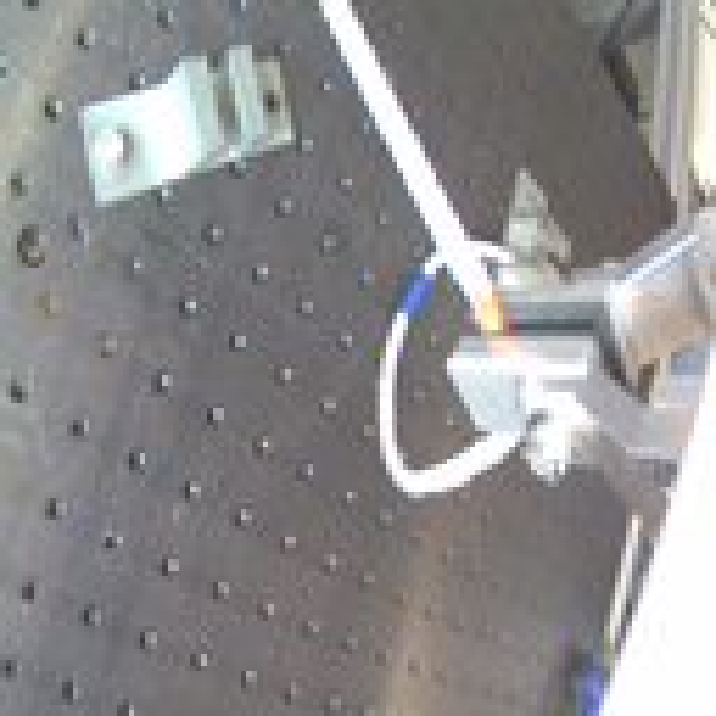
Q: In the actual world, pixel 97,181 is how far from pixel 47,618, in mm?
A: 124 millimetres.
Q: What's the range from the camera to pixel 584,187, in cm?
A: 39.8 centimetres.
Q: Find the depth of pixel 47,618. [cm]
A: 19.3 centimetres.
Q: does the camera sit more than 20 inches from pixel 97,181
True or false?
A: False.
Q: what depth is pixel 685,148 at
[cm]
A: 56.6 centimetres.
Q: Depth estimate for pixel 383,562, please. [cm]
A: 28.9 centimetres.
